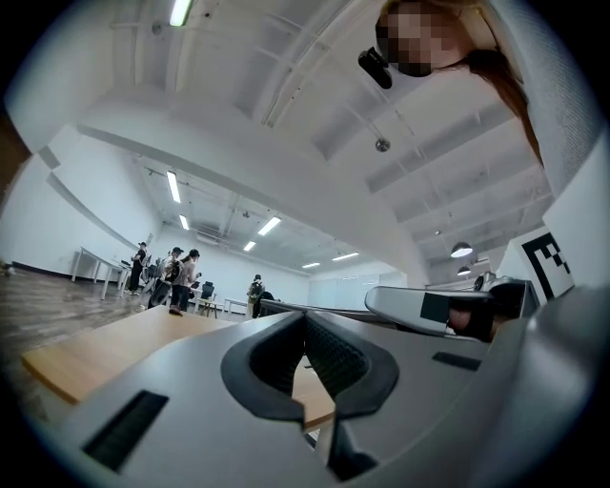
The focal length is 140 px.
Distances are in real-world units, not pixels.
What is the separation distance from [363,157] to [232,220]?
4.41 meters

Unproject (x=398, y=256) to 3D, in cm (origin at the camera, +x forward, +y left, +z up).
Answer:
(353.9, -259.4, -40.0)

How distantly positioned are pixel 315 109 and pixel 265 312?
2.87 meters

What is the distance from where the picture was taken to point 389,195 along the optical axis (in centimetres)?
337.3

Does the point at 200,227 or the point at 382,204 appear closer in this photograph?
the point at 382,204

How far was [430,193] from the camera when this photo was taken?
9.461 feet

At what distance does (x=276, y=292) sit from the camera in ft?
19.93

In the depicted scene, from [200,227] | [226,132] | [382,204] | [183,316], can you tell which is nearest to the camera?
[183,316]

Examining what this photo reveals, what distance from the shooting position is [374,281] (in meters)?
5.10

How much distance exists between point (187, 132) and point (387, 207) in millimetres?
4567

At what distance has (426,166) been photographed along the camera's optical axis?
2320 millimetres

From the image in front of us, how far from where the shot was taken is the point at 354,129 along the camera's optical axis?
2.02 m

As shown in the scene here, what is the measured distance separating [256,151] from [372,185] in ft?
9.01

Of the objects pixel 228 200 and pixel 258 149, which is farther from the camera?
pixel 228 200

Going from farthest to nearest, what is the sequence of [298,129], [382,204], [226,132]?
[382,204], [298,129], [226,132]

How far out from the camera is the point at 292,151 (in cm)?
208.0

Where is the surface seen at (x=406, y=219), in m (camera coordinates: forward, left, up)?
(3.690, -2.992, 0.666)

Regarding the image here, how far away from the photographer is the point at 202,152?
4.297ft

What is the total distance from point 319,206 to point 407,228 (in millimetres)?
3830

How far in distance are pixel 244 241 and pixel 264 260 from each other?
1.19m

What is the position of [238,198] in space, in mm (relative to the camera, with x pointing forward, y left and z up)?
(3698, 1814, 1209)

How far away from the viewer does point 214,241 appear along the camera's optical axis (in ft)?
17.75

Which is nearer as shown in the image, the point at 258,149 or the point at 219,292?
the point at 258,149
